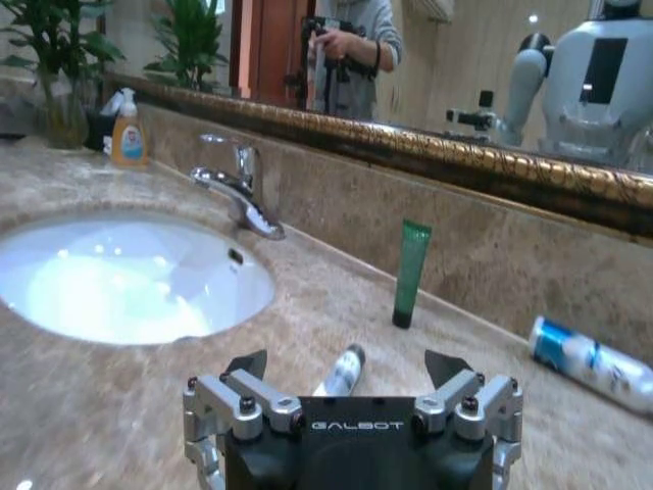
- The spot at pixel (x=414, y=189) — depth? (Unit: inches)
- 20.4 inches
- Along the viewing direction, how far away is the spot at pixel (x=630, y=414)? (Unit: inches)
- 13.2 inches
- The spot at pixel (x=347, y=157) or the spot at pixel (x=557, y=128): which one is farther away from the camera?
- the spot at pixel (x=557, y=128)
